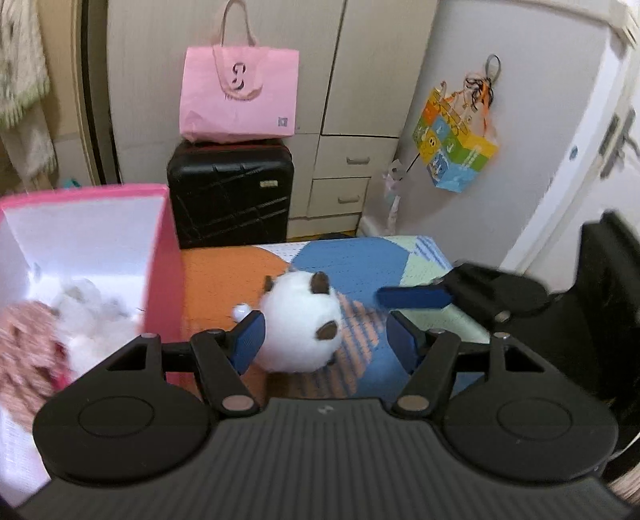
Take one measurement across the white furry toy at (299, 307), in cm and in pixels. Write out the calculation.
Real size ≈ 7.8 cm
Endpoints: (297, 372), (301, 271)
Size in the image = √((301 − 297)² + (372 − 271)²) = 101 px
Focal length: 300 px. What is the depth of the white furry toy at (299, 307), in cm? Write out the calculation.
Depth = focal length × real size ÷ size in the image = 300 × 7.8 ÷ 101 = 23.2 cm
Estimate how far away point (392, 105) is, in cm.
101.4
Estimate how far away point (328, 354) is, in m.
0.218
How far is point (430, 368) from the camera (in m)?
0.078
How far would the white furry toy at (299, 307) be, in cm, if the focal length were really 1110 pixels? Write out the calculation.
Depth = focal length × real size ÷ size in the image = 1110 × 7.8 ÷ 101 = 85.7 cm
